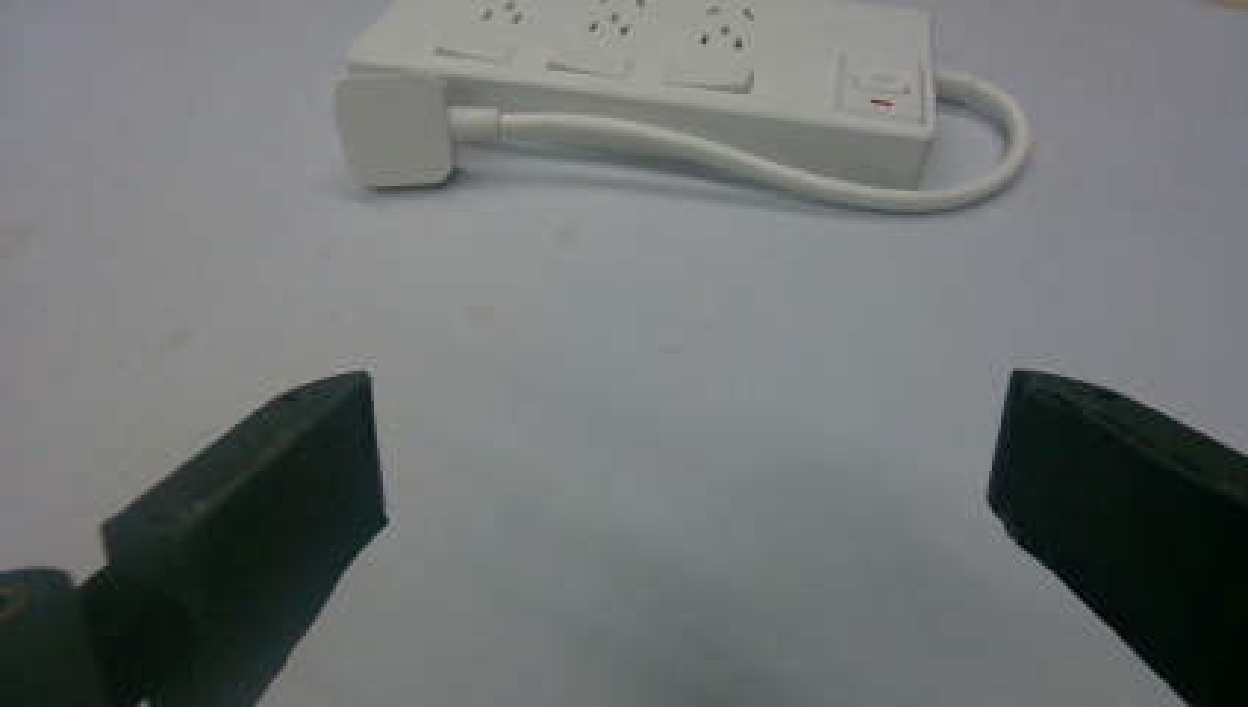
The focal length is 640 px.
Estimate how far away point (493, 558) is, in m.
0.15
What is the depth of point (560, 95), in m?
0.23
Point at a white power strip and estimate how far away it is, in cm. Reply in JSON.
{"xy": [778, 89], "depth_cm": 21.8}
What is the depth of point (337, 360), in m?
0.18
